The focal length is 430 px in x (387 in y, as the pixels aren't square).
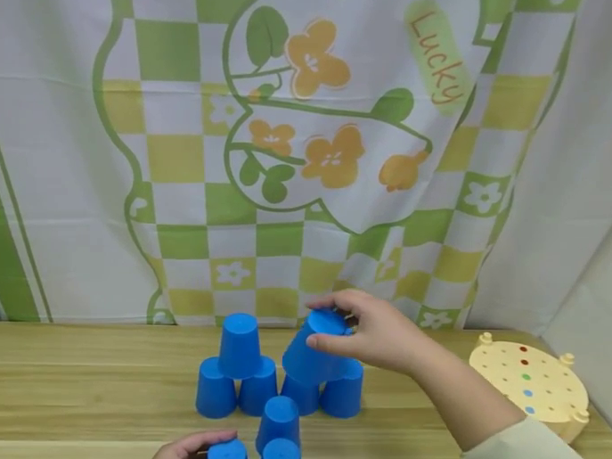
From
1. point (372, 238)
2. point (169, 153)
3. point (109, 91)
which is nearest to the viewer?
point (109, 91)

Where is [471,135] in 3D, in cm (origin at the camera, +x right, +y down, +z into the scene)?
(22.7, -14.3, 61.9)

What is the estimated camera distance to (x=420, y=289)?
0.760 metres

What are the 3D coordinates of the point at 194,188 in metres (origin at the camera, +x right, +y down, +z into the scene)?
(-0.158, -0.063, 0.606)

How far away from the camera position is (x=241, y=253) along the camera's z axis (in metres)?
0.670

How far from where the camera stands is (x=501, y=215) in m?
0.680

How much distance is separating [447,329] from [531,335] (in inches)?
6.36

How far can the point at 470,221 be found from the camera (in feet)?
2.186

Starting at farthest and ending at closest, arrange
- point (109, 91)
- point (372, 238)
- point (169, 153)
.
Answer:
point (372, 238) → point (169, 153) → point (109, 91)

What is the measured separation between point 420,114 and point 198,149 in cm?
28.8

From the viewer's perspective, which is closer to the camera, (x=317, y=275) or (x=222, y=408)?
(x=222, y=408)

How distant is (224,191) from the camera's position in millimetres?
609

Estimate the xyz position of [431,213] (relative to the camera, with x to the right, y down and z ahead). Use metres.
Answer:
(0.190, -0.025, 0.668)

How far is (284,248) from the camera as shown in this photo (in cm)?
67.6

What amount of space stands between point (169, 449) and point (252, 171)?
391mm

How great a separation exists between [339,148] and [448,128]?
0.136 metres

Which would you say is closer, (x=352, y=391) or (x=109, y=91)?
(x=109, y=91)

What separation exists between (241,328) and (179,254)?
0.629ft

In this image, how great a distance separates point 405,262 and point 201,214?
344 mm

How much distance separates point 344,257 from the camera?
667mm

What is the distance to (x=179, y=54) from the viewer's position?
534 millimetres

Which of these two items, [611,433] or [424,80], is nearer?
[424,80]

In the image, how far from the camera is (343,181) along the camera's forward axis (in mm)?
621
